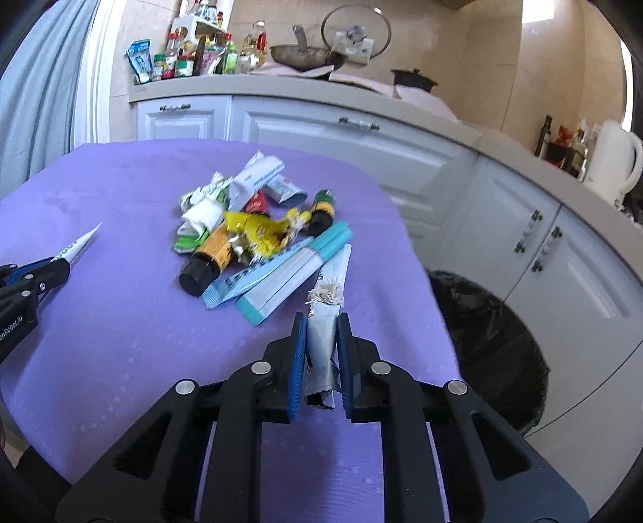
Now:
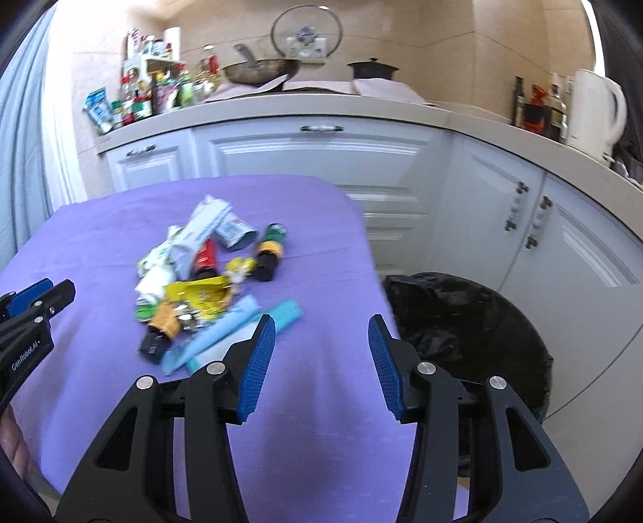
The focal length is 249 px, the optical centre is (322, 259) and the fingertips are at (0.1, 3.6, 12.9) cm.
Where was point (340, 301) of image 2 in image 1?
[389, 265]
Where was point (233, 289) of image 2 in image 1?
[291, 233]
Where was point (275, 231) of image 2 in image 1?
[327, 196]
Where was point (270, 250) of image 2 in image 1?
[325, 210]
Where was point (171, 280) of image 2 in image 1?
[223, 215]
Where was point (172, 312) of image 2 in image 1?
[225, 242]
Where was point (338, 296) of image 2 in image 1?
[386, 261]
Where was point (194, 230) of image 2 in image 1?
[254, 175]
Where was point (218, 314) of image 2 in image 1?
[274, 253]
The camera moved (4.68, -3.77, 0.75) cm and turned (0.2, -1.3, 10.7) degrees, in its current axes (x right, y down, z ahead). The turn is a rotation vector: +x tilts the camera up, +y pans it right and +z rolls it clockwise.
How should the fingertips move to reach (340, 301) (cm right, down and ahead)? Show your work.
In image 1: (389, 265)
Lens distortion: small
Corrected for the turn = (389, 265) rotated by (-0.2, 1.3, -10.7) degrees = (395, 253)
Parallax in x = 395 - 340 = 55 px
Pixels from centre = 395 - 322 = 73 px
Depth = (focal length × move right - pixels from centre × move ahead) / parallax = (249 × 4.68 - 73 × 0.75) / 55 = (1165.32 - 54.75) / 55 = 1110.57 / 55 = 20.2 cm
Right of the camera = (x - centre x) × depth / focal length = (340 - 322) × 20.2 / 249 = 1.5 cm
Down from the camera = (y - centre y) × depth / focal length = (301 - 259) × 20.2 / 249 = 3.4 cm
From the fingertips = (right, down, depth) - fingertips = (1.5, 3.4, 20.2) - (0.1, 3.6, 12.9) = (1.4, -0.2, 7.3) cm
If I closed now, would that point be between the fingertips? no
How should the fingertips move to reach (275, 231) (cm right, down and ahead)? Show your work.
In image 1: (327, 196)
Lens distortion: small
Corrected for the turn = (327, 196) rotated by (-0.2, 1.3, -10.7) degrees = (321, 197)
Parallax in x = 321 - 275 = 46 px
Pixels from centre = 321 - 322 = -1 px
Depth = (focal length × move right - pixels from centre × move ahead) / parallax = (249 × 4.68 - (-1) × 0.75) / 46 = (1165.32 - (-0.75)) / 46 = 1166.07 / 46 = 25.3 cm
Right of the camera ≈ -5.0 cm
Down from the camera ≈ -2.9 cm
From the fingertips = (right, down, depth) - fingertips = (-5.0, -2.9, 25.3) - (0.1, 3.6, 12.9) = (-5.1, -6.5, 12.4) cm
If I closed now, would that point be between the fingertips? no
